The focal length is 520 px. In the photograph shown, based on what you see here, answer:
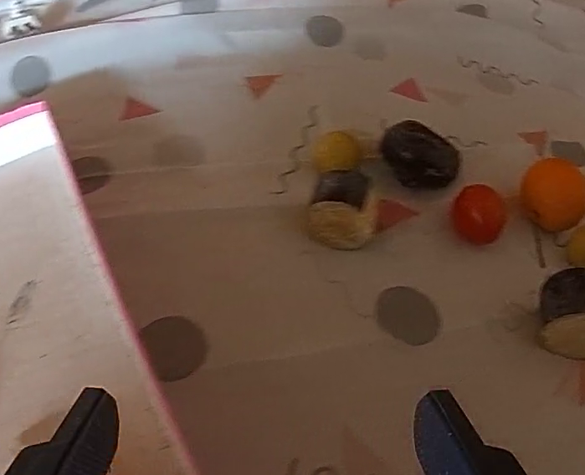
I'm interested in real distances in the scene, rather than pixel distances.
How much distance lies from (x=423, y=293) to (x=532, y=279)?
0.06 metres

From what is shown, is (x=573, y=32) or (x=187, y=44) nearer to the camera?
(x=187, y=44)

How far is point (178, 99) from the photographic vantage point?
314mm

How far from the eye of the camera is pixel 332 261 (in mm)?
237

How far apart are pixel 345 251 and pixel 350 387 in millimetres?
70

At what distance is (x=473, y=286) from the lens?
0.23m

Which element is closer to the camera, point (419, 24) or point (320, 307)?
point (320, 307)

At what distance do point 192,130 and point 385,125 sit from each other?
117mm

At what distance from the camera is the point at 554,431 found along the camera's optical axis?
18.4 cm

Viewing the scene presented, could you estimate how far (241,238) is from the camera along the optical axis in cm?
24.2

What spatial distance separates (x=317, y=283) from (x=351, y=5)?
9.98 inches

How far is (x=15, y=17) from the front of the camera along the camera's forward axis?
34.4 centimetres

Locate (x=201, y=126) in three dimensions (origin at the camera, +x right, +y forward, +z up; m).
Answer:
(-0.054, 0.298, 0.066)

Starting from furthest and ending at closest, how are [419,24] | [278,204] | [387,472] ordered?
[419,24], [278,204], [387,472]

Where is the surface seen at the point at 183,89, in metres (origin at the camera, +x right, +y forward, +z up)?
(-0.070, 0.322, 0.097)

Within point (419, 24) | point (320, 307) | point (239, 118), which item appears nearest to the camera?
point (320, 307)

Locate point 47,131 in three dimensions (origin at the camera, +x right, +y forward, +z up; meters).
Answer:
(-0.138, 0.265, 0.061)

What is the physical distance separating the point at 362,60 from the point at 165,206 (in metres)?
0.19

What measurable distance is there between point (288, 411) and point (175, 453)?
45 mm

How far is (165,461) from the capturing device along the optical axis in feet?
0.55

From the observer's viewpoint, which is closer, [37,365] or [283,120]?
[37,365]

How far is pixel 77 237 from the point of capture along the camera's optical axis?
0.23 m

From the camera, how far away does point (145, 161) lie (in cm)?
27.4
